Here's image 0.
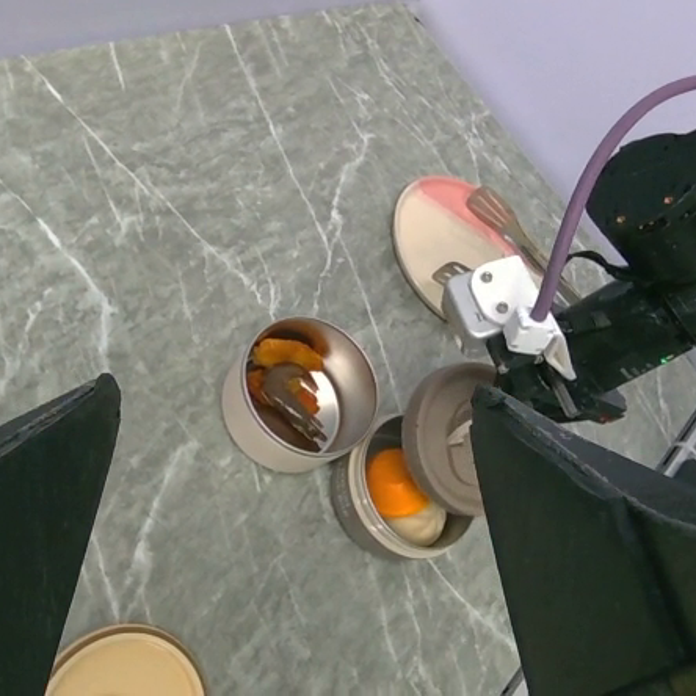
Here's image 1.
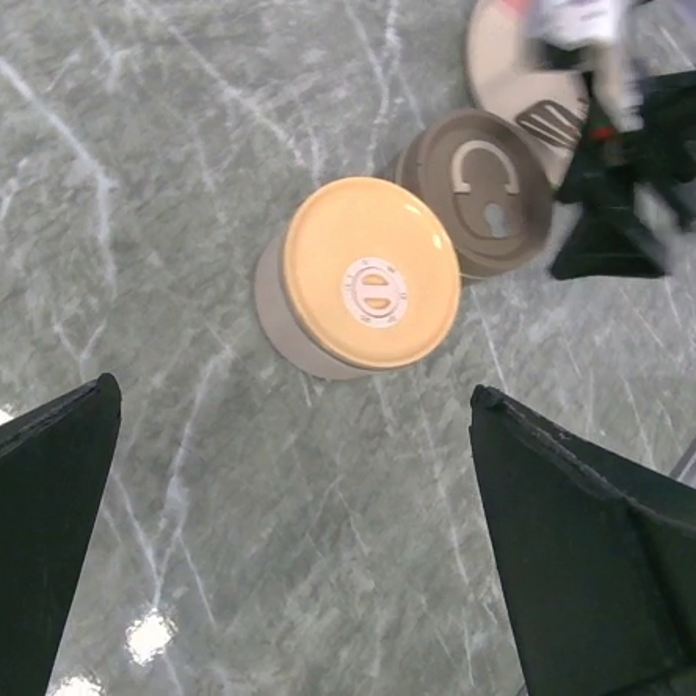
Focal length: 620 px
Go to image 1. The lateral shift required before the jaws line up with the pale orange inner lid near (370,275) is 35 mm right.
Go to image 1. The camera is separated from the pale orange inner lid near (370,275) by 359 mm.
